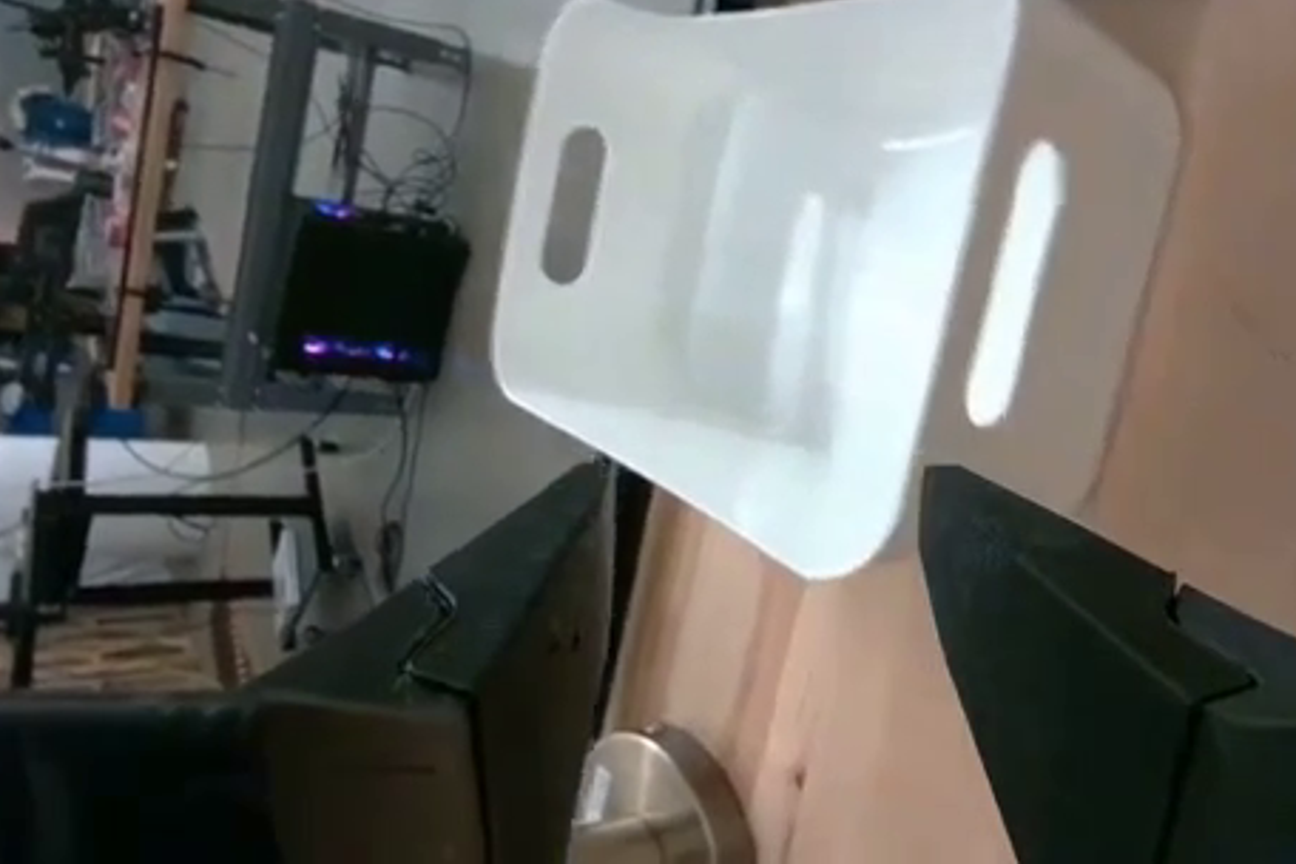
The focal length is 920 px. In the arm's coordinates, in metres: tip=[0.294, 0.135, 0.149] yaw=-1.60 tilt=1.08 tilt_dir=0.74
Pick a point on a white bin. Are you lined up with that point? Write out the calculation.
White bin: at (802, 268)
Where the gripper would land if lowered straight down: (1290, 590)
Error right in the image ≈ -0.127 m
Error up in the image ≈ 0.118 m
Image right, in the arm's axes = (cos(yaw), sin(yaw)) = (cos(-1.60), sin(-1.60)) = (-0.029, -1.000)
Image up, in the arm's axes = (-sin(yaw), cos(yaw)) = (1.000, -0.029)
Move = error right × image right + error up × image up = -0.127 × (-0.029, -1.000) + 0.118 × (1.000, -0.029) = (0.122, 0.124) m
Goal = tip + move = (0.294, 0.135) + (0.122, 0.124) = (0.416, 0.259) m
Length of the move = √(0.122² + 0.124²) = 0.174 m
Lined up (within 0.02 m)? 0.174 ≥ 0.02, so no
